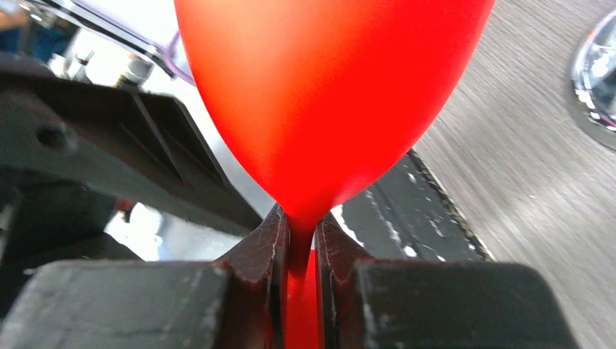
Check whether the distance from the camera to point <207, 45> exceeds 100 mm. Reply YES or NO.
NO.
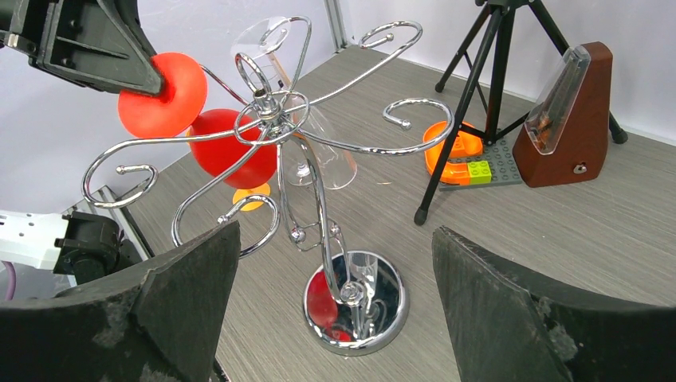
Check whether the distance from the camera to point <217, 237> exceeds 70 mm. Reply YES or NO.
YES.
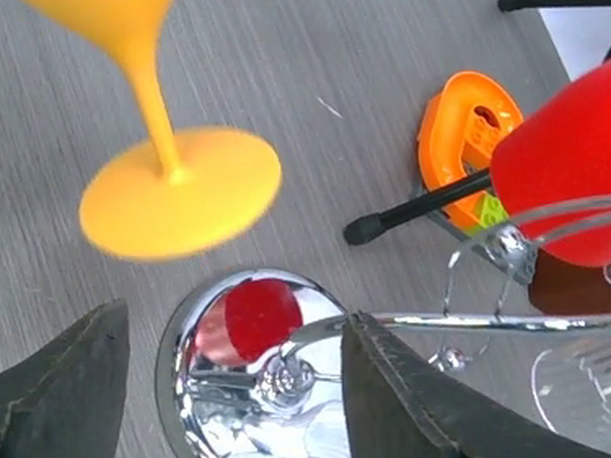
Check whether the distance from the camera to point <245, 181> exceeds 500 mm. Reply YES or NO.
NO.
